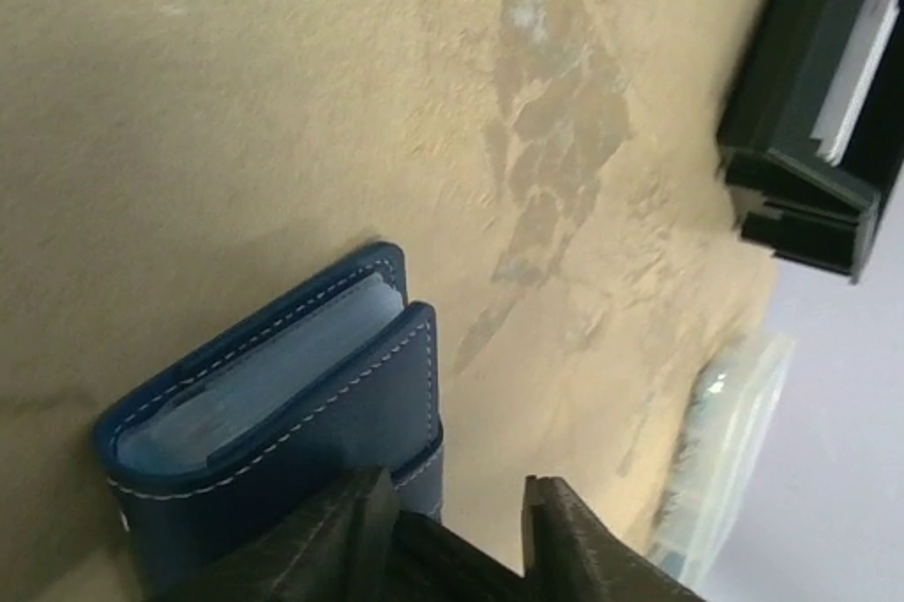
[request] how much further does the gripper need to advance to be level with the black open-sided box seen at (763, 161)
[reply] About 22.9 centimetres
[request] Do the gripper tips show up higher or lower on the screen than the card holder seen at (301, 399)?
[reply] Lower
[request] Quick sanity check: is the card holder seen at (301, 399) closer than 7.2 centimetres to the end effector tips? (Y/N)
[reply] Y
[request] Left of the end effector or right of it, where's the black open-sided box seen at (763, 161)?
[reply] Right
